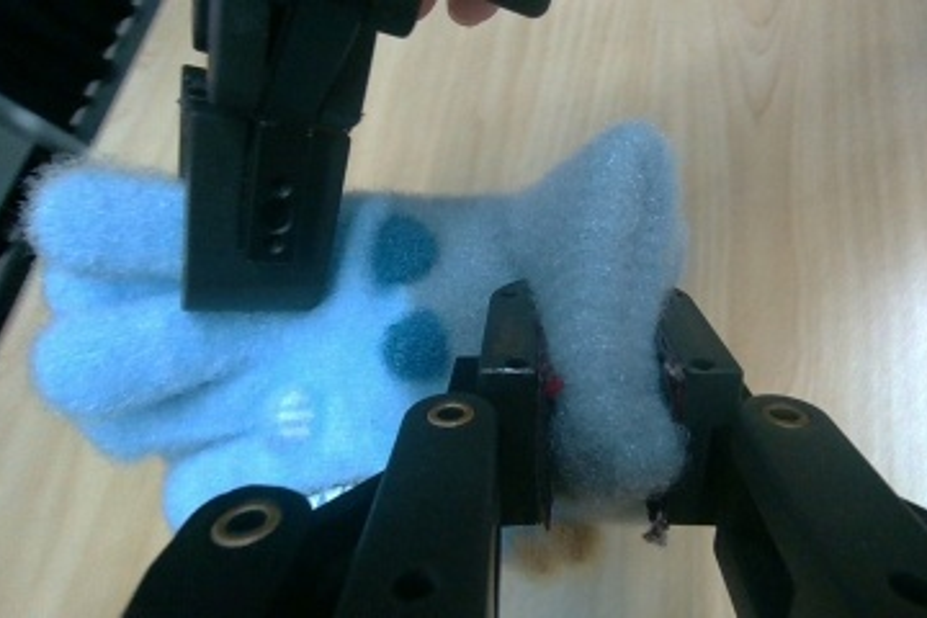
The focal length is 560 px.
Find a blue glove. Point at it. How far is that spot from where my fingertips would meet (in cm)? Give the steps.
Where the fingertips would meet: pixel (580, 346), depth ≈ 11.4 cm
Blue glove: pixel (266, 397), depth ≈ 10.5 cm
Forward = object depth - fingertip depth = 10.5 - 11.4 = -0.9 cm
Right of the fingertips ≈ -6.0 cm
Down from the fingertips ≈ 0.9 cm
Total distance = √(forward² + right² + down²) = √((-0.9)² + (-6.0)² + 0.9²) = 6.1 cm
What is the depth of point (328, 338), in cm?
10.4
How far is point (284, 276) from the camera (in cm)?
9.1
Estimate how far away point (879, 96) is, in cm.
20.4
